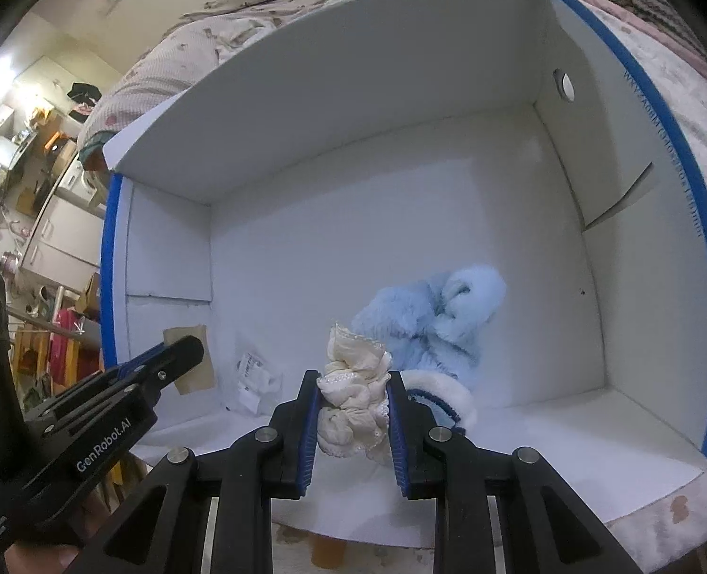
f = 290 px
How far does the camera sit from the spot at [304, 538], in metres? 0.164 metres
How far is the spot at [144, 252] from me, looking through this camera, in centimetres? 20.0 centimetres
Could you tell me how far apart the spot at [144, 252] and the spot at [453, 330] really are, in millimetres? 240 millimetres
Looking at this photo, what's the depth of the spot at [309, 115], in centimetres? 18.2 centimetres
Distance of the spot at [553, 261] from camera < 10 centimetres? Nope
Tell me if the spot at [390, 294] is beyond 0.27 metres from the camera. Nope
